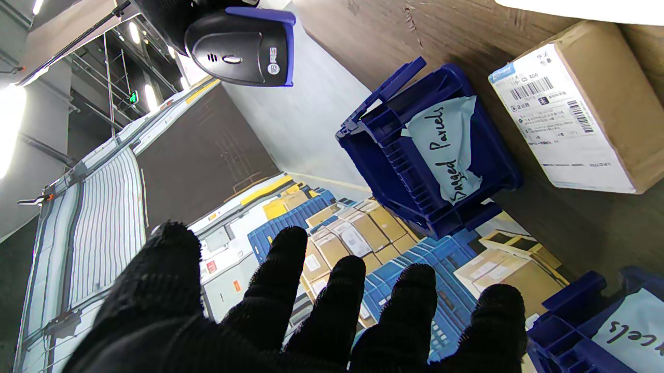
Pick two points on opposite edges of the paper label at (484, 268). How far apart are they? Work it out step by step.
Actual size ≈ 5.1 cm
Opposite edges: (471, 278), (493, 262)
Size in pixels = √((493 - 471)² + (278 - 262)²) = 27 px
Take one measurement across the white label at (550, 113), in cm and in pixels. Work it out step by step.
Actual size ≈ 12.5 cm
Opposite edges: (519, 58), (594, 190)
Size in pixels = √((594 - 519)² + (190 - 58)²) = 152 px
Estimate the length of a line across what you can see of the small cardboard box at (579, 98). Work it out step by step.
Actual size ≈ 13.0 cm
Opposite edges: (545, 41), (637, 193)
Size in pixels = √((637 - 545)² + (193 - 41)²) = 178 px
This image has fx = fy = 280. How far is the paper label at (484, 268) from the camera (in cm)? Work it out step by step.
Depth = focal length · actual size / size in pixels = 280 · 5.1 / 27 = 52.9 cm
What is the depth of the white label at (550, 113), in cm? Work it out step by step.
Depth = focal length · actual size / size in pixels = 280 · 12.5 / 152 = 23.0 cm
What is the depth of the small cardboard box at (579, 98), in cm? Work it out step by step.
Depth = focal length · actual size / size in pixels = 280 · 13.0 / 178 = 20.4 cm
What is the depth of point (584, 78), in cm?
19.4
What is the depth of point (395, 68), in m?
0.515
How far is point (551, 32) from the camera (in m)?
0.235
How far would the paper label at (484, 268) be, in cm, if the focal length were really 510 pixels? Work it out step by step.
Depth = focal length · actual size / size in pixels = 510 · 5.1 / 27 = 96.3 cm
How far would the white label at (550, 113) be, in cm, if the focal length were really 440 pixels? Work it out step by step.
Depth = focal length · actual size / size in pixels = 440 · 12.5 / 152 = 36.2 cm
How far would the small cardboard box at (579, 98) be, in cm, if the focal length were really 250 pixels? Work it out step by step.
Depth = focal length · actual size / size in pixels = 250 · 13.0 / 178 = 18.3 cm
